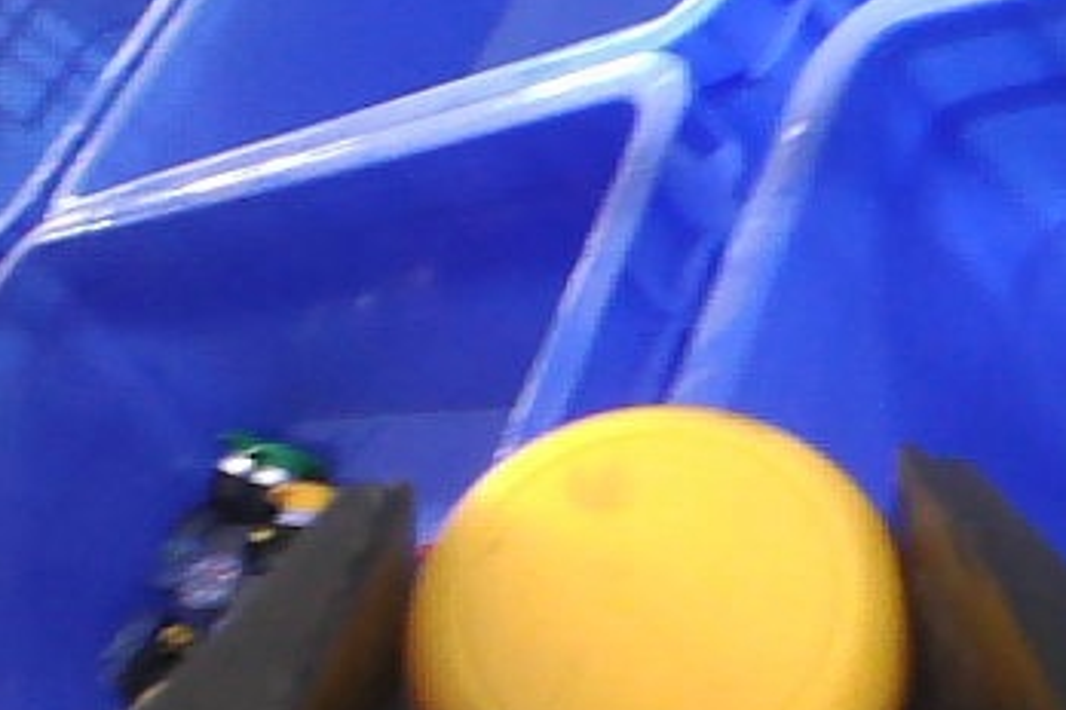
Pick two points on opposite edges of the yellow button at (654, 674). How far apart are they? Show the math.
Physical size: about 3.4 cm
Opposite edges: (408, 674), (911, 674)
Apparent size = 911 - 408 = 503 px
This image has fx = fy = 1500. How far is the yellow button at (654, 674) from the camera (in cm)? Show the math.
Distance from the camera = focal length * physical size / apparent size = 1500 * 3.4 / 503 = 10.1 cm
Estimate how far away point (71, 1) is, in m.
1.169
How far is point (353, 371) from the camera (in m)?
0.648
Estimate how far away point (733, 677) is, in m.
0.095
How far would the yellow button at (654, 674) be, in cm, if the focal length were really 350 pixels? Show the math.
Distance from the camera = focal length * physical size / apparent size = 350 * 3.4 / 503 = 2.4 cm
